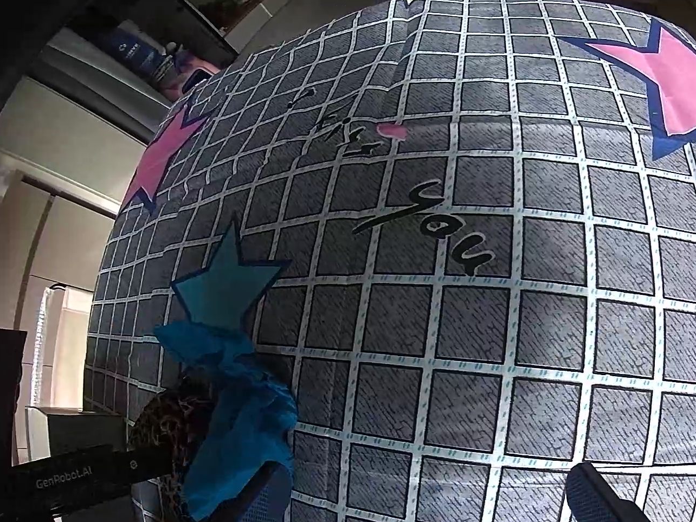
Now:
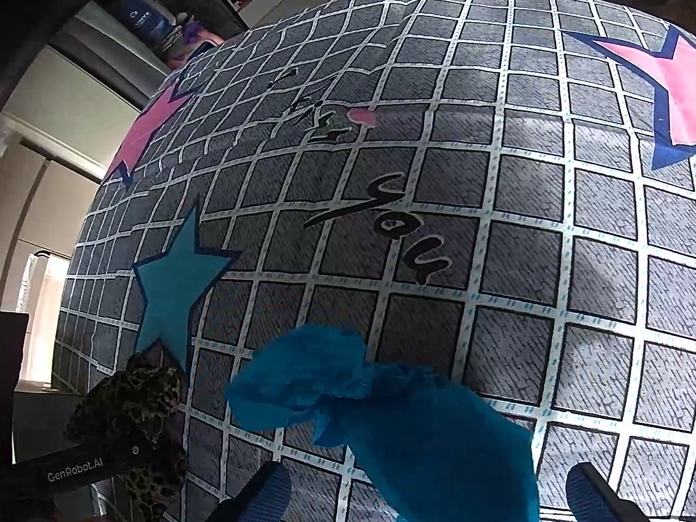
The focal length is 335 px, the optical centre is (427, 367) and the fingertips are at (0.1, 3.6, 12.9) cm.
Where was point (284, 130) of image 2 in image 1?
[315, 146]
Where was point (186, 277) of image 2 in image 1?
[233, 289]
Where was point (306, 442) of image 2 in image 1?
[375, 426]
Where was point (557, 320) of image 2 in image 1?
[589, 297]
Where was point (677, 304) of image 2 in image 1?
[687, 275]
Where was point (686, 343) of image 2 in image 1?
out of view
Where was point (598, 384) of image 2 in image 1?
[629, 349]
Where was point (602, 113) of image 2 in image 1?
[603, 112]
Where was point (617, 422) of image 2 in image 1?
[650, 380]
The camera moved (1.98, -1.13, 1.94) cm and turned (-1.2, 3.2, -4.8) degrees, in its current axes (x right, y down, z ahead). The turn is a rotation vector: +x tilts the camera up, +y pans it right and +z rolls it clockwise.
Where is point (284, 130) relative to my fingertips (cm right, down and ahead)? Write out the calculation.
In image 1: (315, 146)
Lens distortion: too large to triangulate
Depth ≈ 17.7 cm
Right of the camera ≈ -10.1 cm
Down from the camera ≈ -16.8 cm
From the fingertips = (right, down, depth) − fingertips = (-10.1, -16.8, 17.7) − (0.1, 3.6, 12.9) = (-10.2, -20.4, 4.8) cm
Between the fingers? no
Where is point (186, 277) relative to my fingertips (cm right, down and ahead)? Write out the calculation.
In image 1: (233, 289)
Lens distortion: too large to triangulate
Depth ≈ 18.3 cm
Right of the camera ≈ -16.9 cm
Down from the camera ≈ -6.3 cm
From the fingertips = (right, down, depth) − fingertips = (-16.9, -6.3, 18.3) − (0.1, 3.6, 12.9) = (-17.0, -9.9, 5.4) cm
Between the fingers? no
